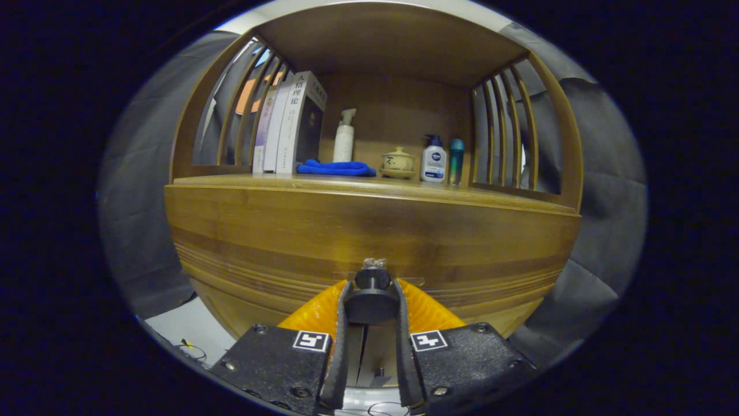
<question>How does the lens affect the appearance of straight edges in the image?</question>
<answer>The wide-angle lens makes straight edges appear strongly curved, and the corners of the image are black.</answer>
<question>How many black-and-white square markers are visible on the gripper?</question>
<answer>Two markers.</answer>
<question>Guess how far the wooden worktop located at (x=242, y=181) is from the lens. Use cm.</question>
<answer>12.4</answer>
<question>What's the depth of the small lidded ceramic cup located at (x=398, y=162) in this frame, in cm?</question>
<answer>39.3</answer>
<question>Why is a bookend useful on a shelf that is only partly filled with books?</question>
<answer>A bookend keeps the books upright and prevents them from toppling over.</answer>
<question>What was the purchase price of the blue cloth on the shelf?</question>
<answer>The photo cannot show that.</answer>
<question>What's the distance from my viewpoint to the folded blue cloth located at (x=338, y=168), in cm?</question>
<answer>32.8</answer>
